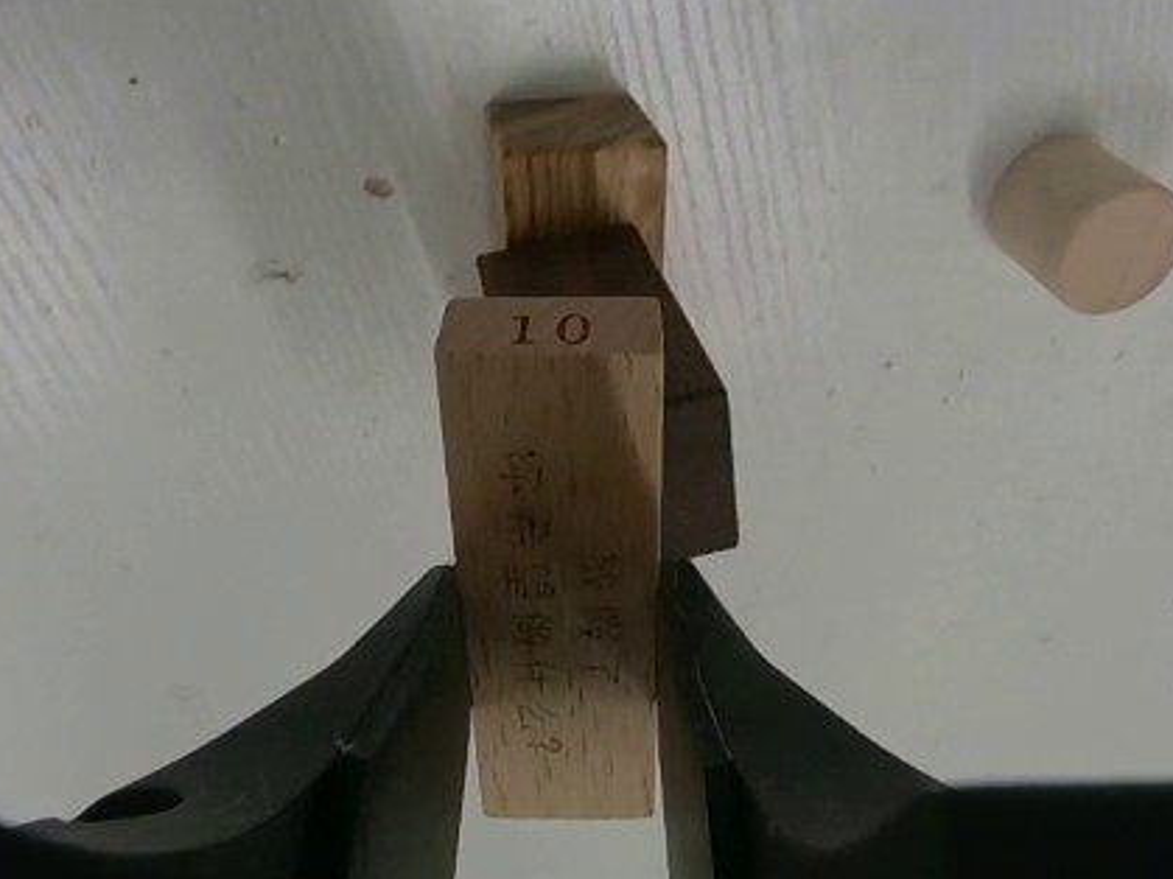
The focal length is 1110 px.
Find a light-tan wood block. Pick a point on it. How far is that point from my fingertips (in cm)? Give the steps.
Where the fingertips would meet: pixel (565, 588), depth ~ 14.9 cm
Light-tan wood block: pixel (1076, 214), depth ~ 22.0 cm
Forward = object depth - fingertip depth = 22.0 - 14.9 = 7.1 cm
Right of the fingertips ~ 9.9 cm
Down from the fingertips ~ -6.5 cm
Distance = sqrt(forward**2 + right**2 + down**2) = sqrt(7.1**2 + 9.9**2 + (-6.5)**2) = 13.8 cm
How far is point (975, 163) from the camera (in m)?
0.24
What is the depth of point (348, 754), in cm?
8.4
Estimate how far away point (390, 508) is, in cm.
26.1
